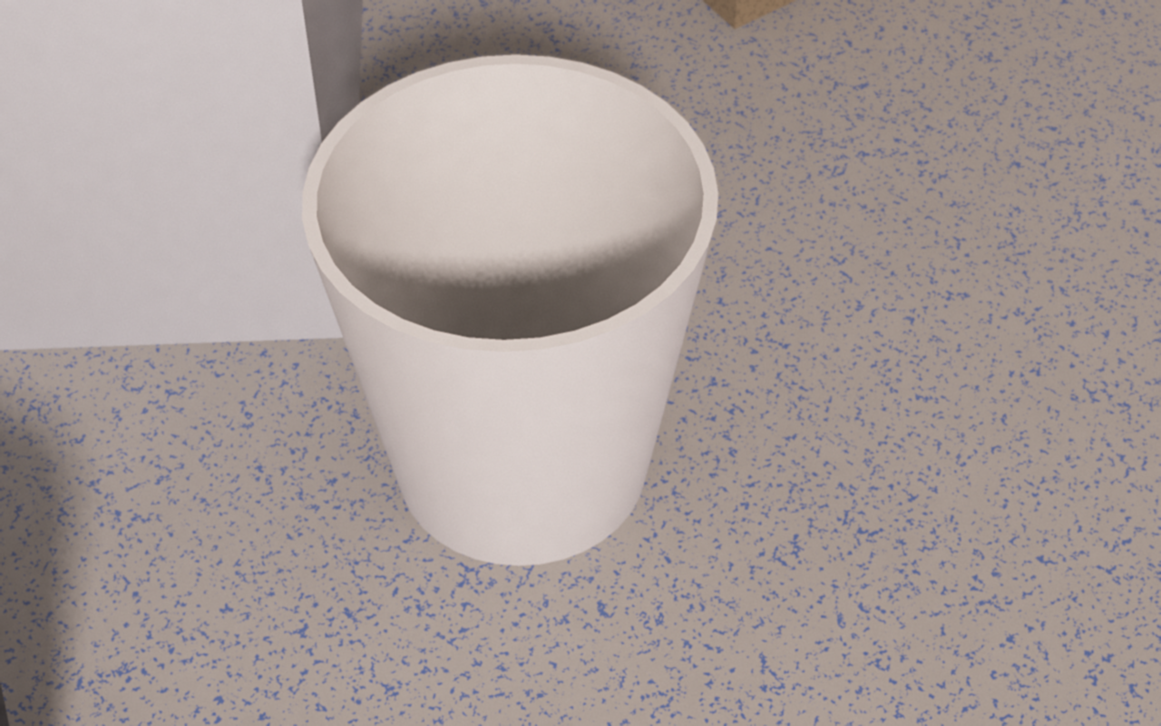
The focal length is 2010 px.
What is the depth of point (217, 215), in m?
0.48
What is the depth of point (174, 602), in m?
0.46
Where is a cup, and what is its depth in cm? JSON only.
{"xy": [507, 254], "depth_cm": 47.9}
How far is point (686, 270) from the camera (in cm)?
40.3
